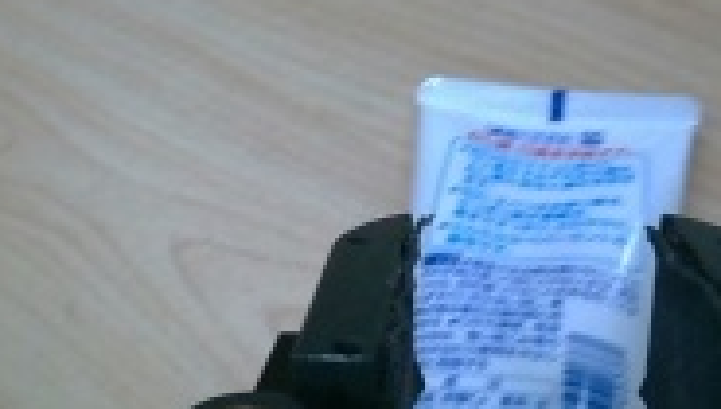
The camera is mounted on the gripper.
### How far off is the tube located at (543, 266) from whoever took this picture in cm? Number only.
15.1

### Is the spot at (481, 407) nearer the camera than the spot at (138, 126), or is it the reverse?
spot at (481, 407)

### what depth is the spot at (126, 130) at
Answer in cm. Number only.
20.9

